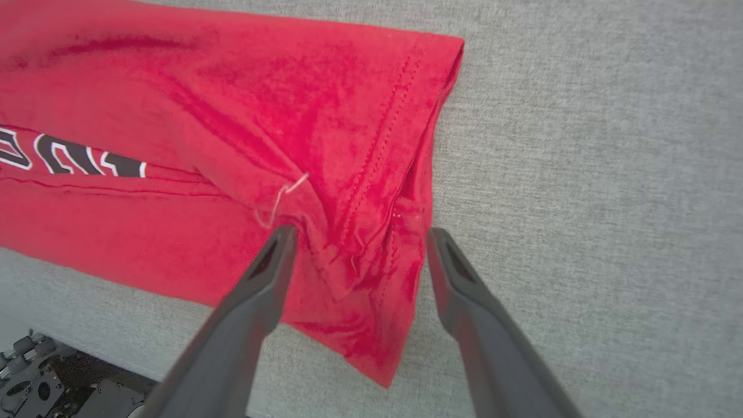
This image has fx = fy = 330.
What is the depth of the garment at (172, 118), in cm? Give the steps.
Physical size ≈ 13.8 cm
Edges: (141, 288), (192, 9)
Size in the image = √((192 − 141)² + (288 − 9)²) = 284 px
Depth = focal length × physical size / size in the image = 330 × 13.8 / 284 = 16.0 cm
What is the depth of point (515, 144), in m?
0.131
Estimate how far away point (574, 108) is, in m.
0.127
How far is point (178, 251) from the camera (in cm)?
16.1
